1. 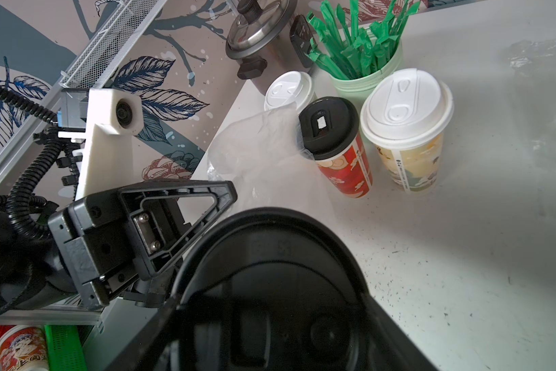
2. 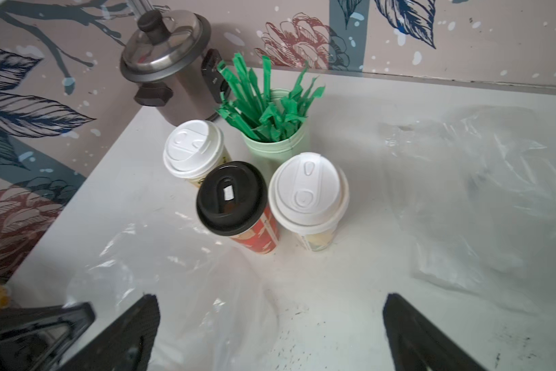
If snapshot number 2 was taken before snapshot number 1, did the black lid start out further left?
yes
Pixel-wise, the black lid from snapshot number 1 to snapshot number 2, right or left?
left
